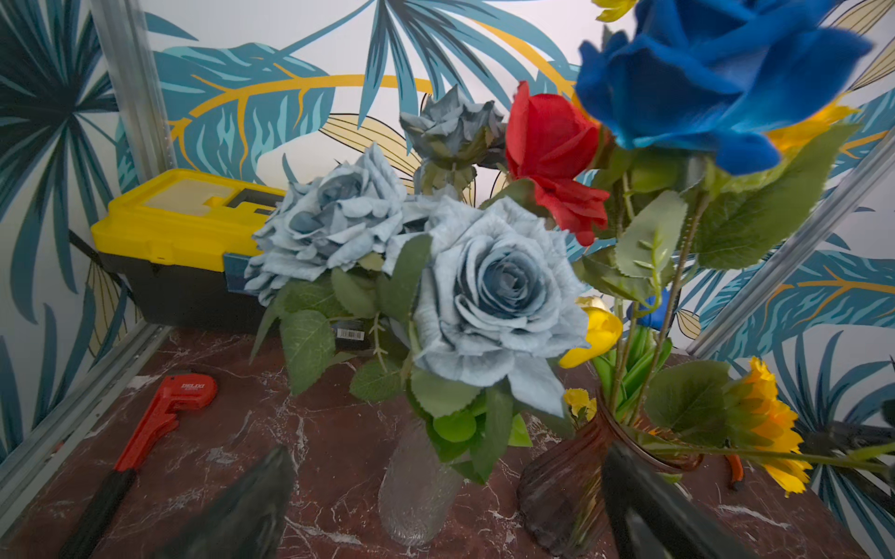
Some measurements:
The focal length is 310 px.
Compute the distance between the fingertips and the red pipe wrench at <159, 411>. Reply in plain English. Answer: 44.4 centimeters.
